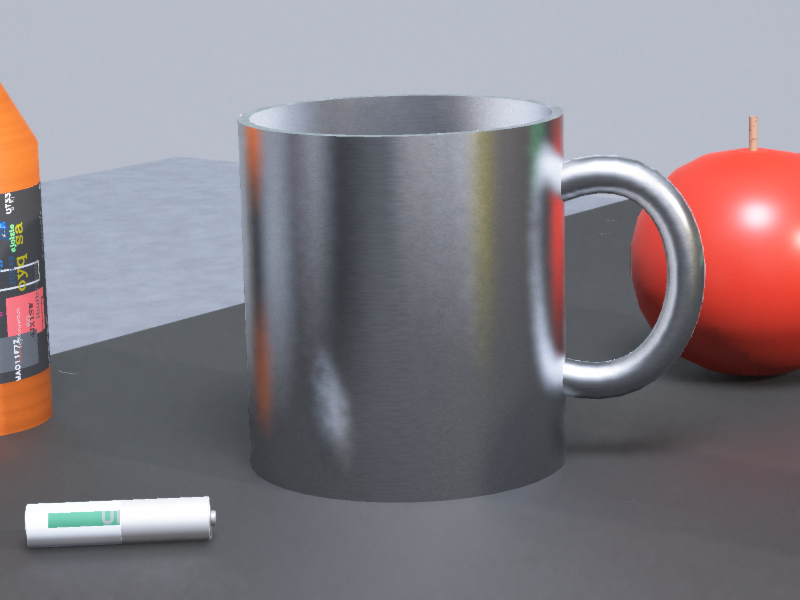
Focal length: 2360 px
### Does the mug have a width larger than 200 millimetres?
no

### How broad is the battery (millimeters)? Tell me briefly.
Close to 10 millimetres.

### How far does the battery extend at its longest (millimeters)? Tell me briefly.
That's around 45 millimetres.

